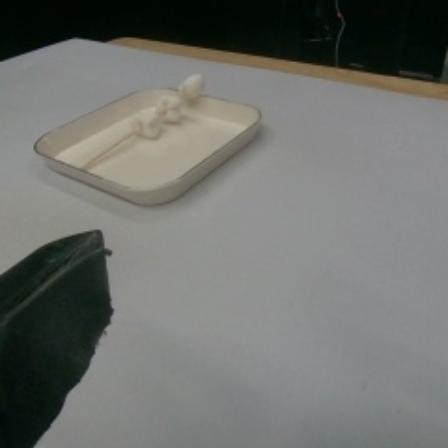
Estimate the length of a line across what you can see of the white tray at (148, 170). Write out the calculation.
Real size: about 15.8 cm
Edge pixels: (79, 180), (244, 104)
Apparent size = sqrt((244 - 79)^2 + (180 - 104)^2) = 182 px
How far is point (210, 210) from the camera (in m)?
0.279
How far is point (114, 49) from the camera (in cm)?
60.1
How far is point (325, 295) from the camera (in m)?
0.216
